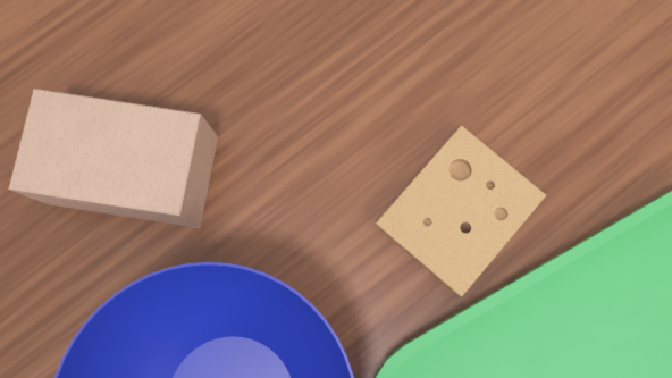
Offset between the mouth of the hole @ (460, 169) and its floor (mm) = 7 millimeters
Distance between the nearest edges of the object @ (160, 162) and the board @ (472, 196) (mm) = 101 millimeters
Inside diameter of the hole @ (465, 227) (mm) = 7 millimeters
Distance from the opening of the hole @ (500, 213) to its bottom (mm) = 4 millimeters
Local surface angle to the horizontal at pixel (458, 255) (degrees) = 0°
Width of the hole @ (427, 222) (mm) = 5 millimeters
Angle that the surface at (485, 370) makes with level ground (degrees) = 0°
